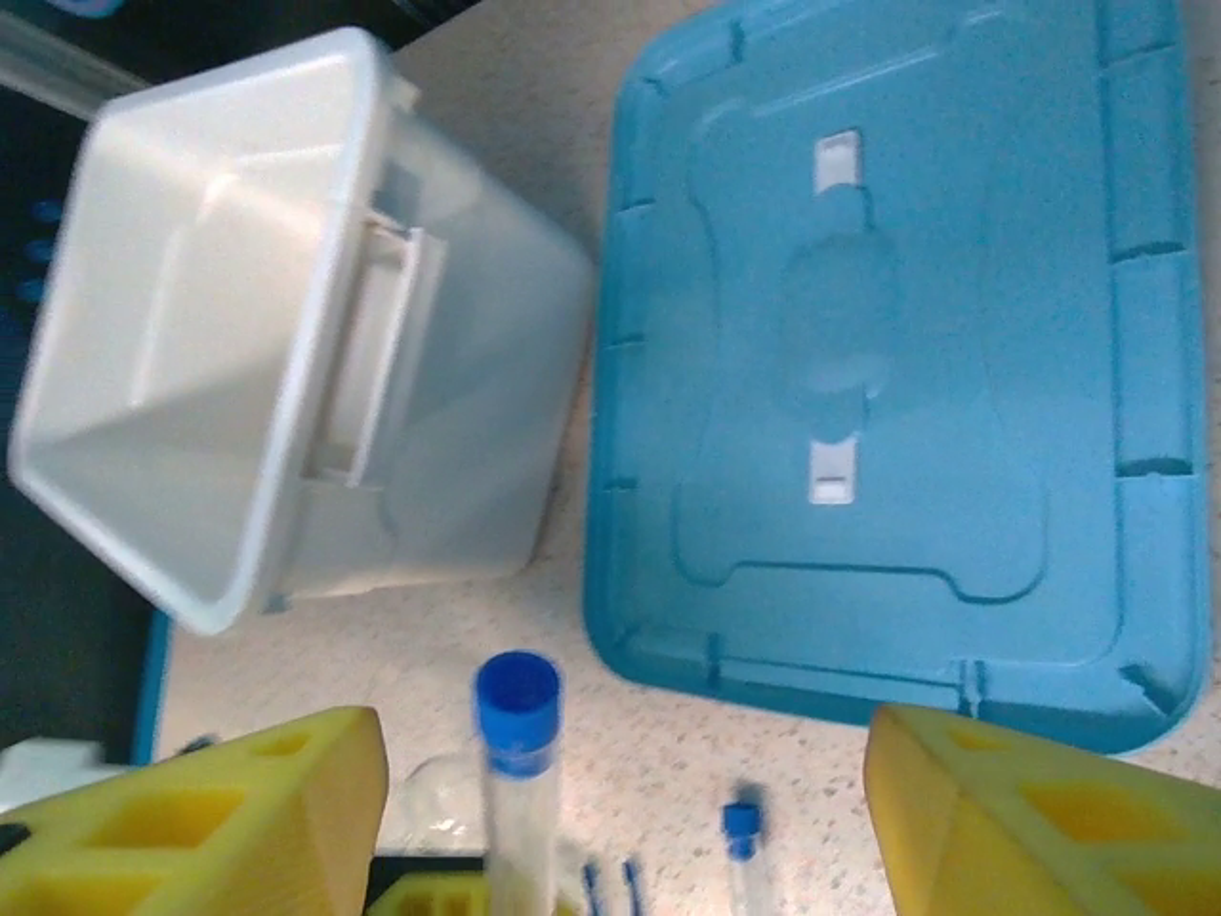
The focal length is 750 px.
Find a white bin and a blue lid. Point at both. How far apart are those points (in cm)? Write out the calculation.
White bin: at (311, 342), depth ~ 26.2 cm
Blue lid: at (516, 682), depth ~ 12.8 cm
Gap in the image plane ~ 12.0 cm
Depth gap = 26.2 - 12.8 = 13.4 cm
Total distance = sqrt(gap in the image plane**2 + depth gap**2) = sqrt(12.0**2 + 13.4**2) = 18.0 cm
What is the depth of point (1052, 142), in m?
0.277
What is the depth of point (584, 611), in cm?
36.6
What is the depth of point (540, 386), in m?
0.379
